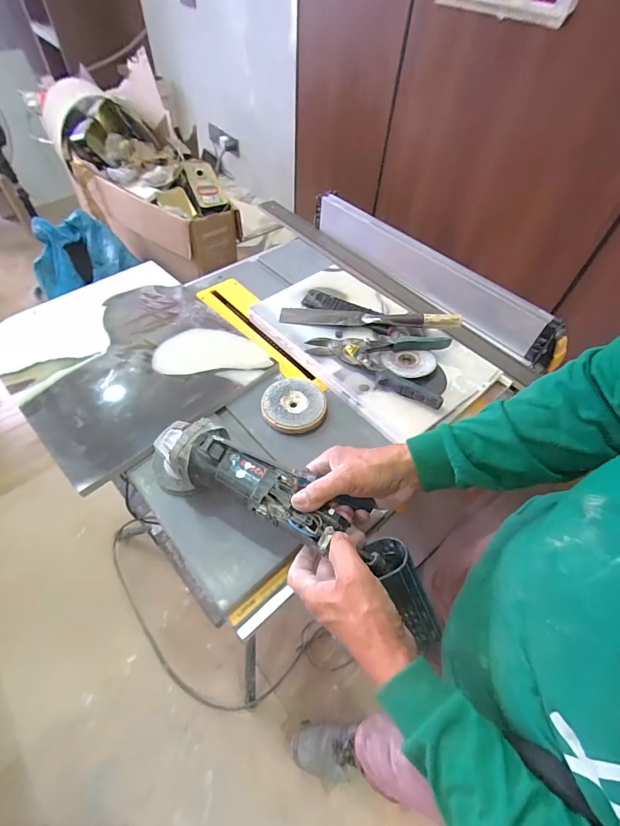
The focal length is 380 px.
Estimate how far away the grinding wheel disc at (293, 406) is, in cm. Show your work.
Endpoints: (260, 405), (327, 405)
Physical span ≈ 10.7 cm
Span in pixels = 327 − 260 = 67 px
Distance = focal length × physical span ÷ span in pixels = 380 × 10.7 ÷ 67 = 60.7 cm
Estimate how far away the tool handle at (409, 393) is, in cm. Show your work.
Endpoints: (377, 377), (442, 403)
Physical span ≈ 11.0 cm
Span in pixels = √((442 − 377)² + (403 − 377)²) = 70 px
Distance = focal length × physical span ÷ span in pixels = 380 × 11.0 ÷ 70 = 59.7 cm
